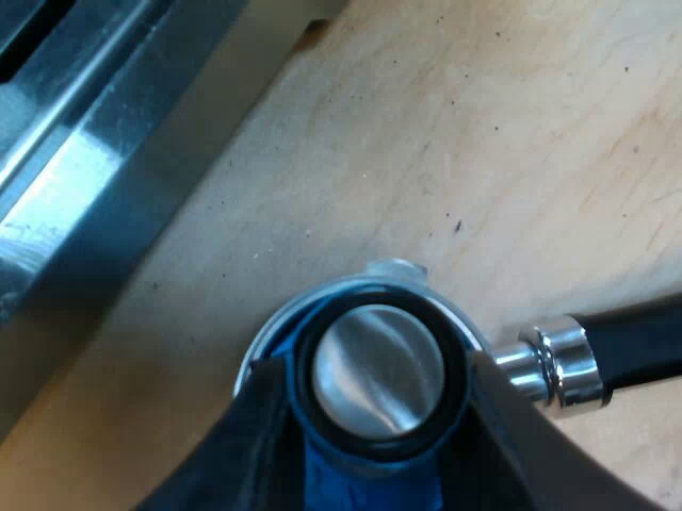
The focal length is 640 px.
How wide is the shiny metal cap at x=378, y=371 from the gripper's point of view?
About 0.7 in across.

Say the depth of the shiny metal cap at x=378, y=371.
About 3.5 in from the camera.

